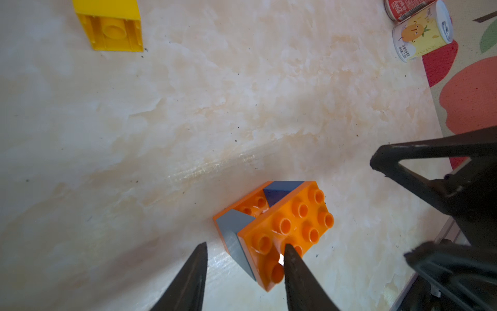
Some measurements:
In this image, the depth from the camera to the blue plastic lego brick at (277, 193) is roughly fourteen centimetres.
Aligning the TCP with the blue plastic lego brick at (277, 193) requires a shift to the right.
